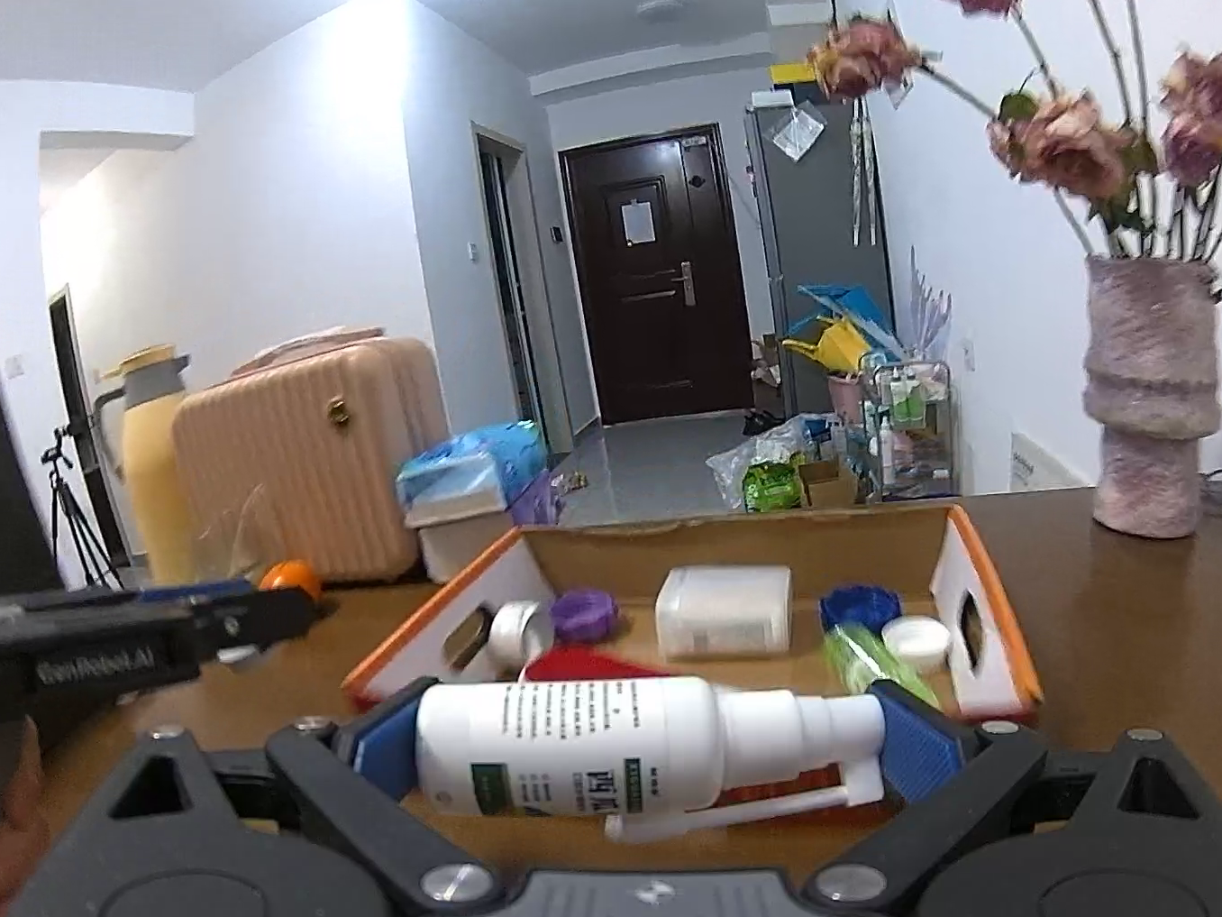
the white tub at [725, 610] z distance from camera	41.3 cm
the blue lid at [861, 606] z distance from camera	42.2 cm
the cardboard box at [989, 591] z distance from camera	31.5 cm
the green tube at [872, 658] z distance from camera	34.7 cm
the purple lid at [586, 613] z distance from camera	46.9 cm
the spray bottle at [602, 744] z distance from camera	11.0 cm
